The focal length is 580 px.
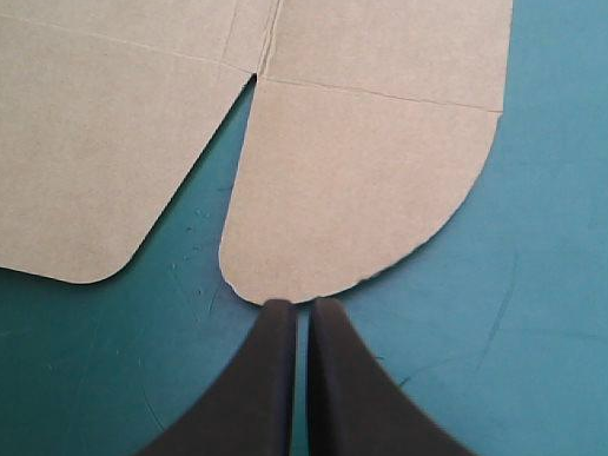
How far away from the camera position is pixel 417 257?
0.211 m

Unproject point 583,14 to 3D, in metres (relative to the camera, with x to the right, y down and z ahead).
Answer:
(0.113, -0.087, 0.235)

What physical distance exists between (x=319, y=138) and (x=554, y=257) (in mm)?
94

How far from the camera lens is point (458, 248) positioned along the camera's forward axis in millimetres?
211

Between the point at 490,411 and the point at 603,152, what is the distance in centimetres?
10.4

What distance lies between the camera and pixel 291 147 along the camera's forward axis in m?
0.223

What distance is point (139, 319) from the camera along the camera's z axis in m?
0.211

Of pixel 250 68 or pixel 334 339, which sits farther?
pixel 250 68

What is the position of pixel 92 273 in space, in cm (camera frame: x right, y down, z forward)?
(-7.7, 1.7, 21.4)

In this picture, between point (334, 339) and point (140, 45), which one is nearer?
point (334, 339)

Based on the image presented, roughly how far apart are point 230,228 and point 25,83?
10.7cm

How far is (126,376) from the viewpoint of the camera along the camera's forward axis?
0.206 meters

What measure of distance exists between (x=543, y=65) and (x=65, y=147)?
7.52 inches

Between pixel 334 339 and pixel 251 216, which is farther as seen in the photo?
pixel 251 216

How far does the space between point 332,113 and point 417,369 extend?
0.099 meters

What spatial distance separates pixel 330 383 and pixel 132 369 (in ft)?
0.450

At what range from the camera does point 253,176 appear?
0.726 feet

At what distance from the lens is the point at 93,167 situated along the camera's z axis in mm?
224

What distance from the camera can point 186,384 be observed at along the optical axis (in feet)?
0.672

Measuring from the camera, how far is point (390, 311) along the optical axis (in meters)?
0.206

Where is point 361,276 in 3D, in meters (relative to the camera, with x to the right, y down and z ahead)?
(0.020, 0.017, 0.210)
